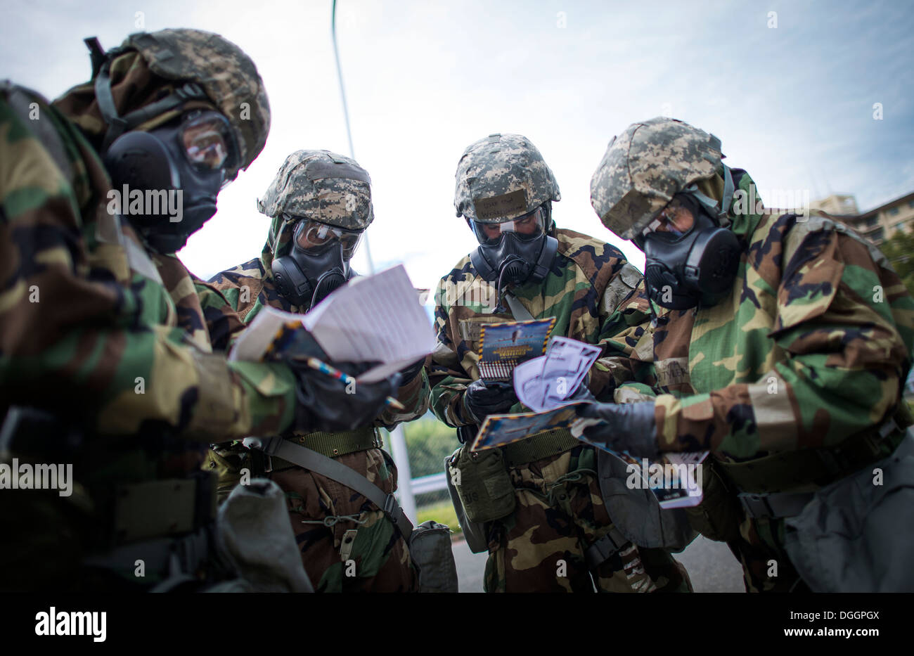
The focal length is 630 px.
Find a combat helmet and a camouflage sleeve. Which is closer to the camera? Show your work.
Combat helmet: at (200, 83), depth ≈ 103.0 cm
Camouflage sleeve: at (448, 368), depth ≈ 170.2 cm
Compare the depths: 103.0 < 170.2
Closer: combat helmet
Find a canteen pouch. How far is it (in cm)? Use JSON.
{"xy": [465, 524], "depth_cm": 160.7}
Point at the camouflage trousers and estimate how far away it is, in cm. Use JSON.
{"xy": [342, 525], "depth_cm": 138.7}
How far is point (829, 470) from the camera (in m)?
1.081
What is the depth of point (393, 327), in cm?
95.5
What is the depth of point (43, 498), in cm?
77.1
